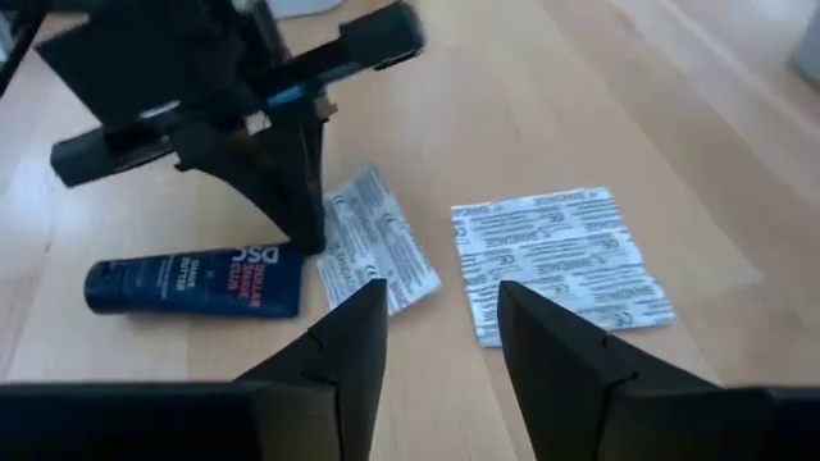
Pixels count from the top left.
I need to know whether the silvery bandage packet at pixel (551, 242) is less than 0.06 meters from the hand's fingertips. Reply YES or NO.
NO
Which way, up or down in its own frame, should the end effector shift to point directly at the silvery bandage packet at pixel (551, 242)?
down
